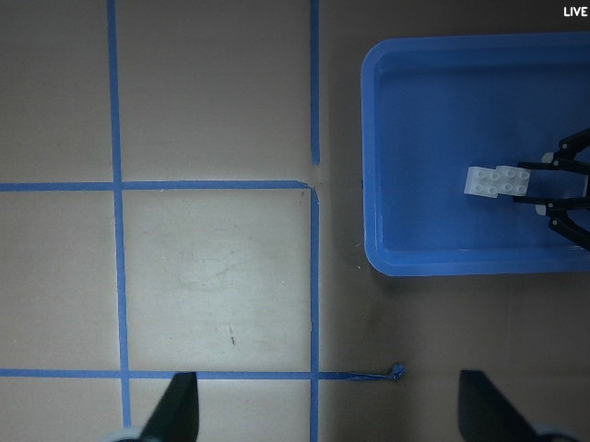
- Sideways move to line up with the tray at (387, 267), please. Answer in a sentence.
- The left/right displacement of the tray at (387, 267) relative to the tool tip is 8.8cm right.
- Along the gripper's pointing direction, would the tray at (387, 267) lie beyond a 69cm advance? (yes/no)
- No
